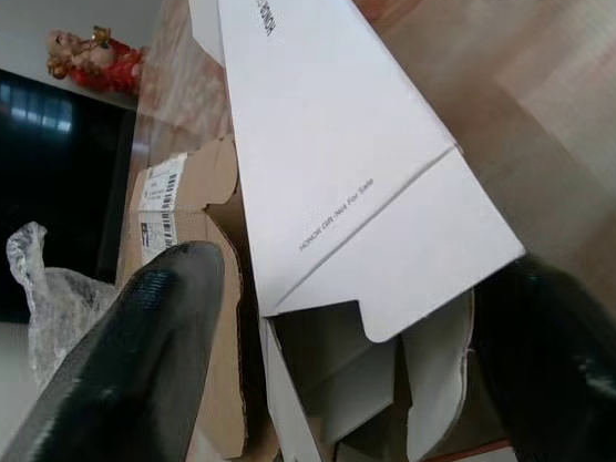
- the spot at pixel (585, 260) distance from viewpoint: 0.092 m
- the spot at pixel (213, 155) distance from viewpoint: 0.191 m
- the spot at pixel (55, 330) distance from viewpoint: 0.357 m
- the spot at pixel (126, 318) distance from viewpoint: 0.064 m
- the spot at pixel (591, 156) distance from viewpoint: 0.096 m
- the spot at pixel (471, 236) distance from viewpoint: 0.065 m
